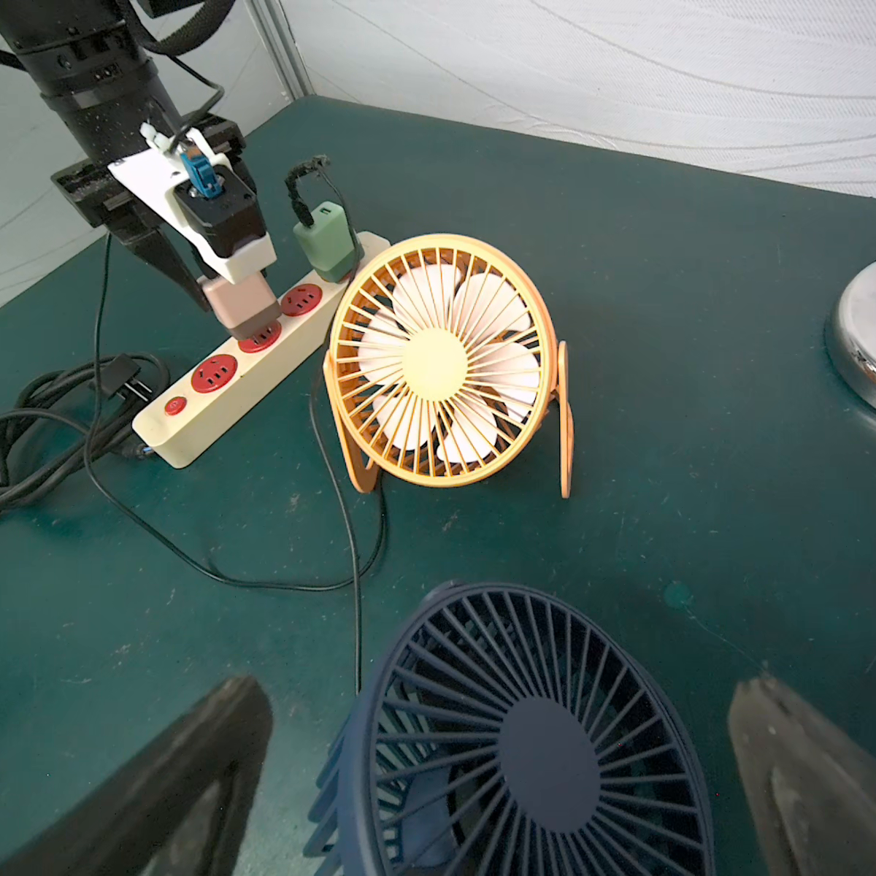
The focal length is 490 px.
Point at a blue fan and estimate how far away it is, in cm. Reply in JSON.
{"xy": [510, 755], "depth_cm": 16.0}
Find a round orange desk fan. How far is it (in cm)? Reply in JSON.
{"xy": [447, 357], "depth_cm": 28.6}
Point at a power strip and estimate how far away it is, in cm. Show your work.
Pixel: (209, 399)
Edge pixels: (152, 448), (338, 283)
Span in pixels = sqrt((338 - 152)**2 + (448 - 283)**2) = 249 px
True span ~ 19.4 cm
Distance = focal length * true span / span in pixels = 490 * 19.4 / 249 = 38.2 cm
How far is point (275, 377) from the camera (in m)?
0.414
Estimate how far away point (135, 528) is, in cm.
35.7
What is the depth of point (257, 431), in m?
0.394
